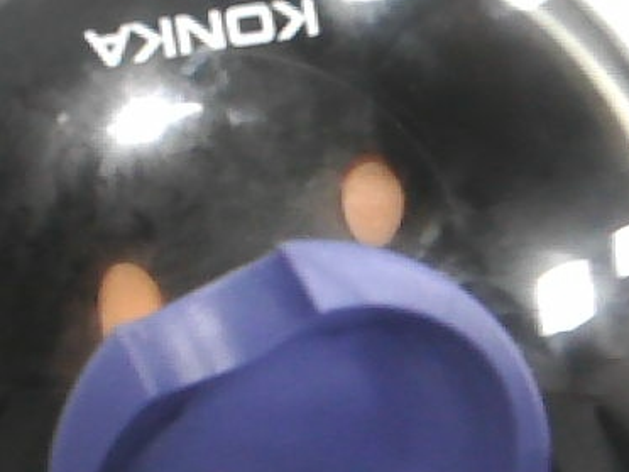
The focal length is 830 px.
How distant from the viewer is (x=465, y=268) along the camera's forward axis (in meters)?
0.228

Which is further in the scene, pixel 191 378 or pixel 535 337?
pixel 535 337

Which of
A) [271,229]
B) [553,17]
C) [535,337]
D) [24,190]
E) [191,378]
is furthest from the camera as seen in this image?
[271,229]

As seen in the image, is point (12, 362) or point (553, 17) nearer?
point (553, 17)

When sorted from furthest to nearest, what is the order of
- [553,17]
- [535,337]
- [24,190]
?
1. [24,190]
2. [535,337]
3. [553,17]

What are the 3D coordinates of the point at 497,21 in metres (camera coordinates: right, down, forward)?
(0.034, -0.040, 0.158)

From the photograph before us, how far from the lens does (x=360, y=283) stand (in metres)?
0.081

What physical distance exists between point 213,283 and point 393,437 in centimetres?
2.5

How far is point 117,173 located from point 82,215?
0.054ft

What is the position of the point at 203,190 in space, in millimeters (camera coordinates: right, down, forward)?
(-33, -14, 248)

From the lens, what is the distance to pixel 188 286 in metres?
0.253

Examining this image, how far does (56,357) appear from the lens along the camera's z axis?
0.248 metres

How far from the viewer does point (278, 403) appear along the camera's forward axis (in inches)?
3.32

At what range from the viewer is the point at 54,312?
0.807ft

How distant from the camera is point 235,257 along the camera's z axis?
252 mm

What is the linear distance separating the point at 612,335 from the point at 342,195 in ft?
0.333

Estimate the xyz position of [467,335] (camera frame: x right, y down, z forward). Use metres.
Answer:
(0.015, 0.010, 0.083)

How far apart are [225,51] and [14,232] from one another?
8.2 cm

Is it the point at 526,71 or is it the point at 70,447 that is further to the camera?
the point at 526,71

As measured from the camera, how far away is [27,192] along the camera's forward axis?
22.9 cm

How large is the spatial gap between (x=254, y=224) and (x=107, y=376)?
0.175 metres

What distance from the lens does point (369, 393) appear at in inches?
3.36
